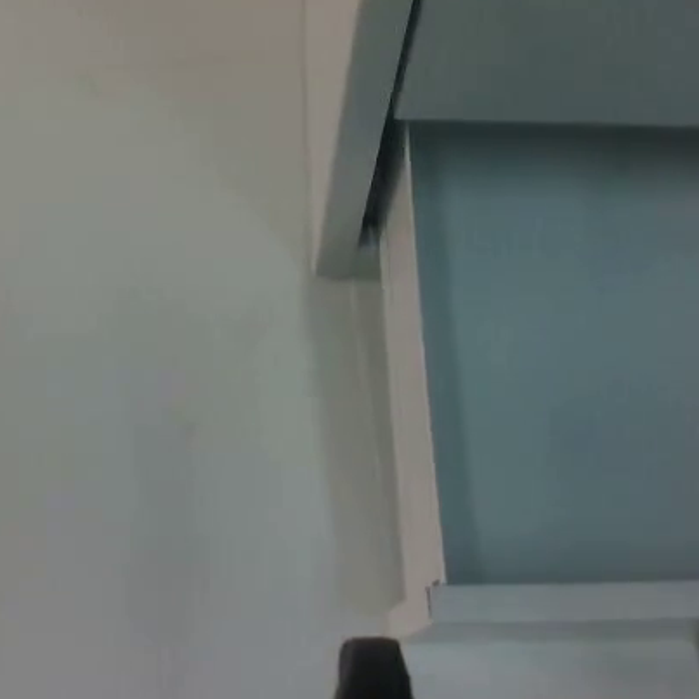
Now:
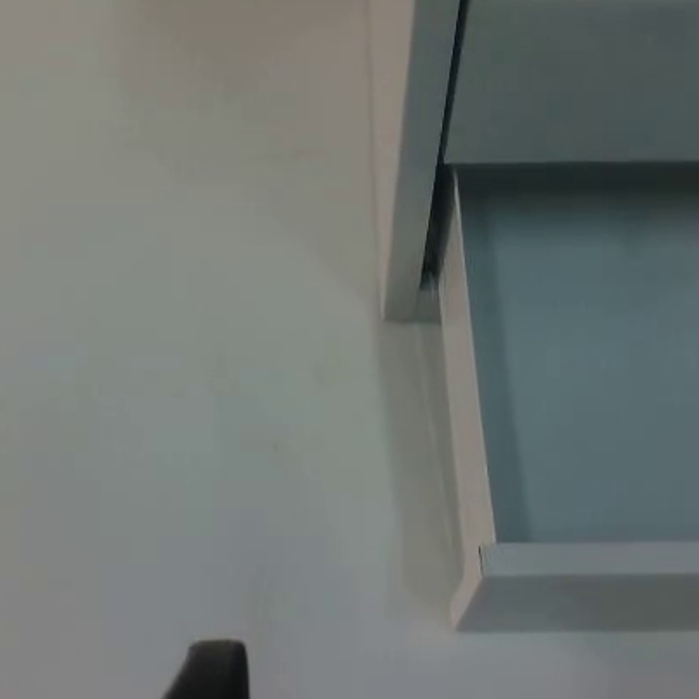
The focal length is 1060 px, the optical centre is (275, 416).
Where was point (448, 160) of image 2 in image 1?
[400, 115]
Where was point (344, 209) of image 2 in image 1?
[272, 134]
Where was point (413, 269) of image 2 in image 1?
[352, 223]
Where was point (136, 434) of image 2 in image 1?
[34, 414]
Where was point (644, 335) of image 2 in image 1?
[603, 299]
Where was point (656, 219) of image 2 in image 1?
[622, 163]
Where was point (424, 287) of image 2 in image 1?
[363, 242]
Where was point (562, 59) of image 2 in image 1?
[543, 8]
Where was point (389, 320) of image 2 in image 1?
[322, 275]
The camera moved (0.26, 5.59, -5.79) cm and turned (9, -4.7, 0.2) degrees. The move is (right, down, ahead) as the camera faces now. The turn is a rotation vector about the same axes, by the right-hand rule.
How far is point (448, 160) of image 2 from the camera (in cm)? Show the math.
Match in image 1: (400, 115)
Lens distortion: small
Corrected for the turn = (400, 115) rotated by (-9, 4.7, -0.2) degrees = (483, 285)
Shift in y = 285 - 160 = 125 px
Pixels from centre = 285 - 416 = -131 px
Depth = (focal length * move down - pixels from centre * move ahead) / shift = (1060 * 5.59 - (-131) * (-5.79)) / 125 = (5925.4 - 758.49) / 125 = 5166.91 / 125 = 41.3 cm
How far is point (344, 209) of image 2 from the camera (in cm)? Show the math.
Match in image 1: (272, 134)
Lens distortion: small
Corrected for the turn = (272, 134) rotated by (-9, 4.7, -0.2) degrees = (357, 306)
Shift in y = 306 - 209 = 97 px
Pixels from centre = 306 - 416 = -110 px
Depth = (focal length * move down - pixels from centre * move ahead) / shift = (1060 * 5.59 - (-110) * (-5.79)) / 97 = (5925.4 - 636.9) / 97 = 5288.5 / 97 = 54.5 cm
